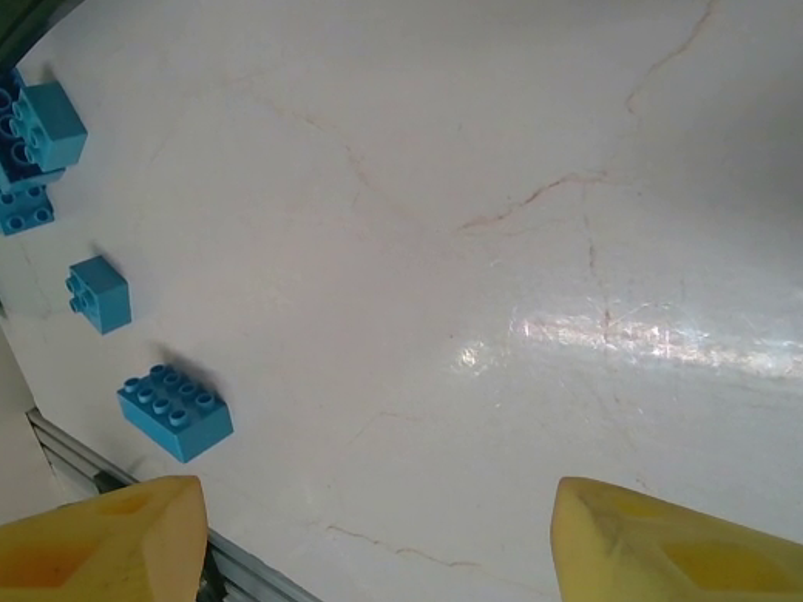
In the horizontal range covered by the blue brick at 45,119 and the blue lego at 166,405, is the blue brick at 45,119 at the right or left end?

left

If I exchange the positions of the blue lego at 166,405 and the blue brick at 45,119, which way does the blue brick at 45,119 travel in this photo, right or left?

right

